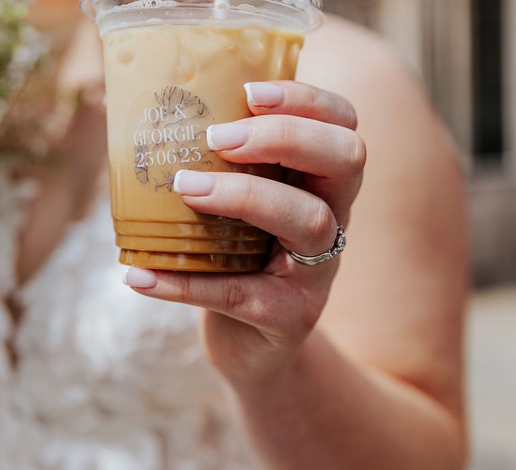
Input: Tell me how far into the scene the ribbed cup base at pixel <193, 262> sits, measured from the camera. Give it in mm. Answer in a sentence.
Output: It's roughly 390 millimeters from the lens.
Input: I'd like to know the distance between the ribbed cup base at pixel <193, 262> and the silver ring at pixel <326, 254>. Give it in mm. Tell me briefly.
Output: Estimated: 51 millimeters.
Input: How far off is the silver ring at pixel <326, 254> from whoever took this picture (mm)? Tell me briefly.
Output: Around 390 millimeters.
